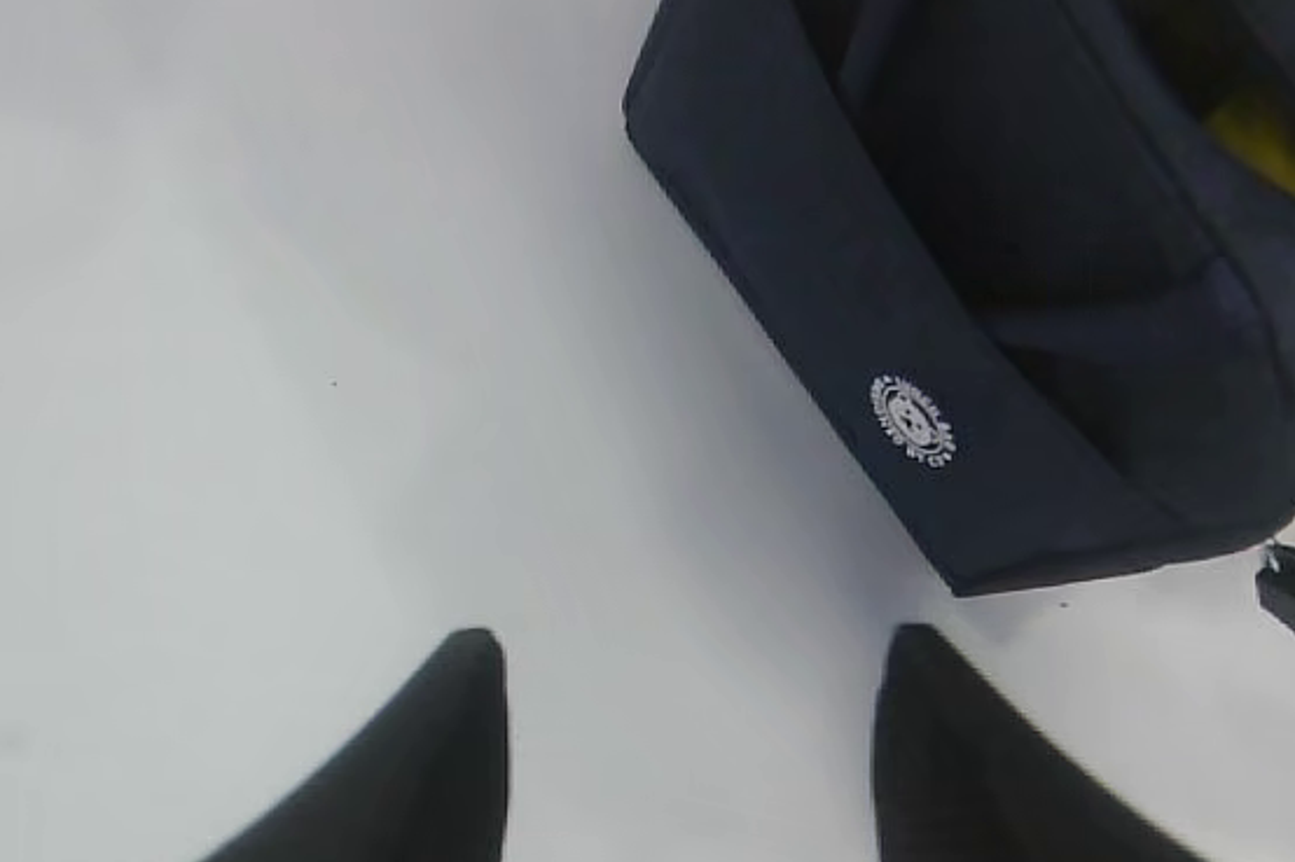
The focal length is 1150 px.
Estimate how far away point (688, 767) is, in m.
0.379
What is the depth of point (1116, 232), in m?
0.245
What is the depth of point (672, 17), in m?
0.339
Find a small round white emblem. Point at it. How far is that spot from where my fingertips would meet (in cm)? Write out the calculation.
Where the fingertips would meet: at (694, 708), depth: about 12.0 cm
Small round white emblem: at (912, 416), depth: about 34.0 cm
Ahead = object depth - fingertip depth = 34.0 - 12.0 = 22.0 cm
Right of the fingertips: about 6.9 cm
Down from the fingertips: about -2.8 cm
Distance = sqrt(ahead^2 + right^2 + down^2) = sqrt(22.0^2 + 6.9^2 + (-2.8)^2) = 23.2 cm
